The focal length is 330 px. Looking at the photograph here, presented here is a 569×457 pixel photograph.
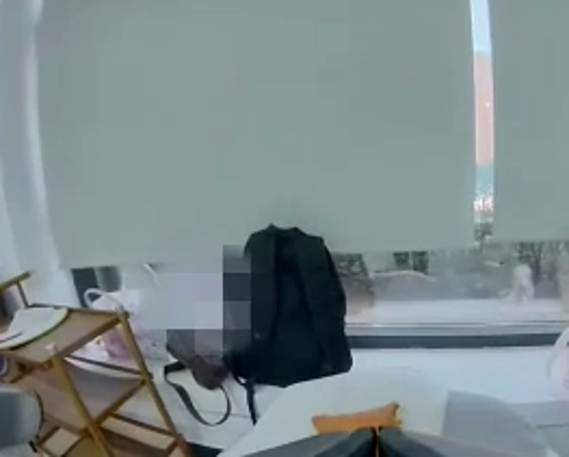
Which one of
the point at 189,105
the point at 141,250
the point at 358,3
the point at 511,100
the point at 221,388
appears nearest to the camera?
the point at 511,100

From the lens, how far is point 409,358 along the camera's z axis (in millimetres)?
956

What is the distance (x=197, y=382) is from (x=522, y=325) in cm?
111.4

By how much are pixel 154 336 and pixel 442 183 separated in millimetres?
1112

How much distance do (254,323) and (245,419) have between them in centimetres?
33.9

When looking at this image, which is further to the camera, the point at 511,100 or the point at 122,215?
the point at 122,215

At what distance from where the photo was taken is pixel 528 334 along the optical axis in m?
0.843

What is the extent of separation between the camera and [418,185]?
86.4cm

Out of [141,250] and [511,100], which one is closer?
[511,100]

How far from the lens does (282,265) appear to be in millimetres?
972

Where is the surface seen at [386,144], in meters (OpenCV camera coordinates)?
(0.274, -0.242, 0.876)

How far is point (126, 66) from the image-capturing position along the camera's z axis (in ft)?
3.774

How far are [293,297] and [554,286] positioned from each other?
3.445 ft

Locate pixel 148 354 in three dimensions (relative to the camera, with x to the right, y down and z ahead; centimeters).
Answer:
(-53.0, 45.4, 120.0)

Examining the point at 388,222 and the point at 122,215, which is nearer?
the point at 388,222

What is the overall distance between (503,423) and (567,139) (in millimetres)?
760

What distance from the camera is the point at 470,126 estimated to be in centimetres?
77.7

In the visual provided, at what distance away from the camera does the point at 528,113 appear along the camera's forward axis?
691 millimetres

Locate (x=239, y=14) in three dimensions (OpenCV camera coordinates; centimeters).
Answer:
(-16.8, -65.9, 96.8)

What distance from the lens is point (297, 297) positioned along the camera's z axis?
95.5 centimetres

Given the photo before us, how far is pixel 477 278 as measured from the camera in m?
1.060

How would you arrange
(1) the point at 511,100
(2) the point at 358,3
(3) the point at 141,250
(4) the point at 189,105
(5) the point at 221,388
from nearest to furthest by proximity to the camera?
(1) the point at 511,100, (2) the point at 358,3, (5) the point at 221,388, (4) the point at 189,105, (3) the point at 141,250

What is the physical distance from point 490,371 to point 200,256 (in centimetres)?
102.4
